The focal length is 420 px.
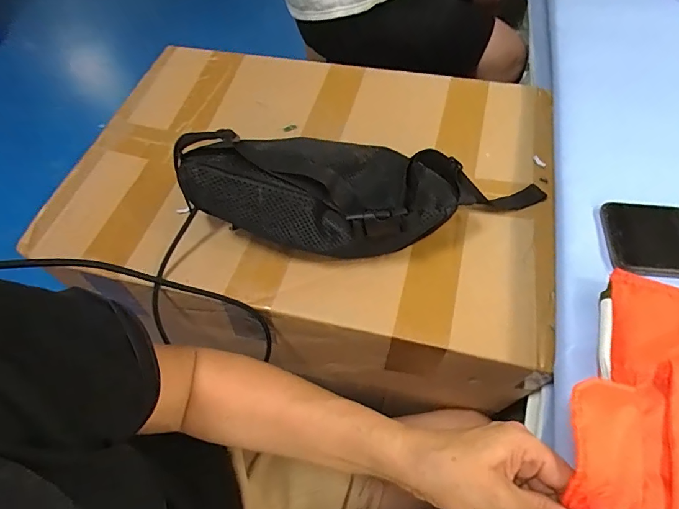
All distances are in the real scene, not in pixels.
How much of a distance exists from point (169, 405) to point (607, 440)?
1.014 feet

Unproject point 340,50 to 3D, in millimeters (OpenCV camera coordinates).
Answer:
(2, -495, 1026)

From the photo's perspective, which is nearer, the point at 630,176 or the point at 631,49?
the point at 630,176

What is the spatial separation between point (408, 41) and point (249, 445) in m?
0.95

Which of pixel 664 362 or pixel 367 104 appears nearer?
pixel 664 362

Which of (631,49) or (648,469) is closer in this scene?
(648,469)

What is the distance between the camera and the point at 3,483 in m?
0.18

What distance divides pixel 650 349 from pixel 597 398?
82 mm

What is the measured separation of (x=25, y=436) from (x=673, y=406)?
391 millimetres

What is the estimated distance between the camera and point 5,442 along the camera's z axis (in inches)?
7.36

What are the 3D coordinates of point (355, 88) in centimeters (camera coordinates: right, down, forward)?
(2.4, -23.8, 60.6)

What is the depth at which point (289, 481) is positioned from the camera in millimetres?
448

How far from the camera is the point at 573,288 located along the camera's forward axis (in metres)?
0.39

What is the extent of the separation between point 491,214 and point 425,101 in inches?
7.90

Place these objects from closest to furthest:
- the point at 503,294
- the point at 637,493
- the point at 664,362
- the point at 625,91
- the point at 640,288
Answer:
1. the point at 637,493
2. the point at 664,362
3. the point at 640,288
4. the point at 503,294
5. the point at 625,91

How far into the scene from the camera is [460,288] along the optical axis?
0.44 m

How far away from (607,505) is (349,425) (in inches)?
6.40

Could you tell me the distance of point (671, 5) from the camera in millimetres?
610

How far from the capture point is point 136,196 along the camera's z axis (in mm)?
540

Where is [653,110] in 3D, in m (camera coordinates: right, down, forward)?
(0.378, -0.174, 0.508)

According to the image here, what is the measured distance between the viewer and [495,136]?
21.72 inches

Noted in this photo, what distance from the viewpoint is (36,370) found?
20.7 cm

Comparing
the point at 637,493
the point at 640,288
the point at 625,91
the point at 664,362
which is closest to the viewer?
the point at 637,493
